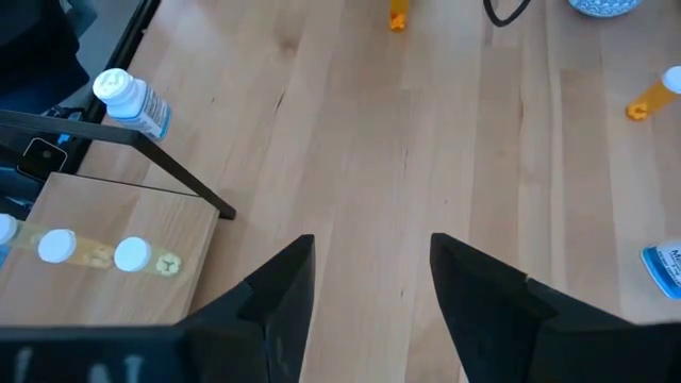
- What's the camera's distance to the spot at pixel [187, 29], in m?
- Around 0.491 m.
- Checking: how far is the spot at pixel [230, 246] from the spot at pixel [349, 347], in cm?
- I'd say 16.2 cm.
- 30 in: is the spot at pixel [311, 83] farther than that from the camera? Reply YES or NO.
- NO.
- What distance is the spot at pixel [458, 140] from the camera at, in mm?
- About 393 mm from the camera.
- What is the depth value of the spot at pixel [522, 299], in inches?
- It's about 2.5 in away.
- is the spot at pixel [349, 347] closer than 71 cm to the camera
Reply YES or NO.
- YES.
